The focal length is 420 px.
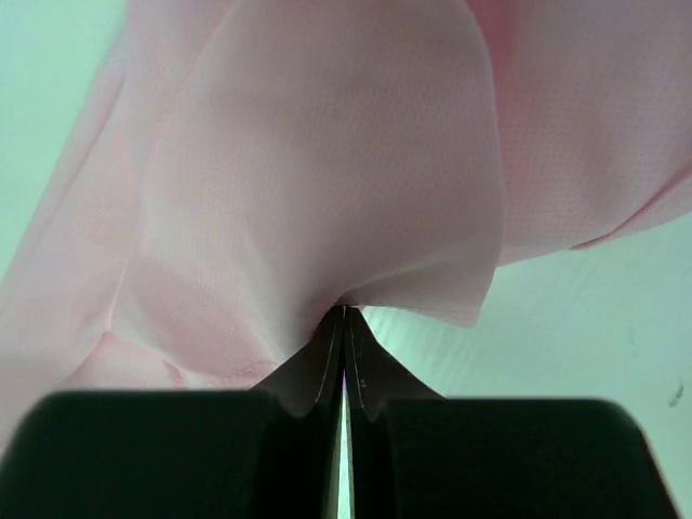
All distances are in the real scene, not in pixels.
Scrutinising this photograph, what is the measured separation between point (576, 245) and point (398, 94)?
7.7 cm

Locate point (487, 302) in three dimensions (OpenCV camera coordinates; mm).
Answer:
(52, 14, 158)

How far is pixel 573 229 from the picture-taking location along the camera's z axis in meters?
0.129

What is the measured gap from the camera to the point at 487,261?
142mm

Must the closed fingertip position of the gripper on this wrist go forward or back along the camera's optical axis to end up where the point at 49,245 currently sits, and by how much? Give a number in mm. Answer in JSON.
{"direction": "forward", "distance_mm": 23}

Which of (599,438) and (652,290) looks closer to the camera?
(599,438)

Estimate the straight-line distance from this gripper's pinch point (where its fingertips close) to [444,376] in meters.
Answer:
0.064

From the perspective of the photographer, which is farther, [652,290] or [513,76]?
[652,290]

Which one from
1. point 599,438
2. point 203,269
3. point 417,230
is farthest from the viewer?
point 203,269

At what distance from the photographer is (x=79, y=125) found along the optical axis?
0.147 meters

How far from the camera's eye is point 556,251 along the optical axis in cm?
13.8

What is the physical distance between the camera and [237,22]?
4.38 inches

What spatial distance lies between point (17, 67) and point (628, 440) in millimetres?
189

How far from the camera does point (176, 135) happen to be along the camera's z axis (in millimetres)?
137

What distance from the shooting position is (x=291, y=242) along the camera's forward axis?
138mm

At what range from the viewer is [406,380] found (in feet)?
0.274

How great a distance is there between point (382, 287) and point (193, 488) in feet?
0.391

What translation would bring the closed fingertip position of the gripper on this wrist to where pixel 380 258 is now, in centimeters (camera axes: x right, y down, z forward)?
(1.2, -2.0, -1.2)

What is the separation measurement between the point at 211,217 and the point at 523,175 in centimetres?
10.2

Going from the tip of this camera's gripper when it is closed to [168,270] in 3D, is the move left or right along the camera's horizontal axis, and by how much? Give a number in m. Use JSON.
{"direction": "left", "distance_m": 0.068}

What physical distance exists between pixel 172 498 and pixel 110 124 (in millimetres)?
148

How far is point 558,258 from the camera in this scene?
14.1 centimetres

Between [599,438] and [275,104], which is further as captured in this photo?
[275,104]

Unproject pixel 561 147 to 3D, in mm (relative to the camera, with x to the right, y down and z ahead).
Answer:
(60, -33, 116)

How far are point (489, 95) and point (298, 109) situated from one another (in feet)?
0.170

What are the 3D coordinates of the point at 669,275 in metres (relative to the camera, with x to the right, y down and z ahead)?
(0.106, 0.003, 0.137)

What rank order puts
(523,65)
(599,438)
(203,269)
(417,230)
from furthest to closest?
(203,269), (417,230), (523,65), (599,438)
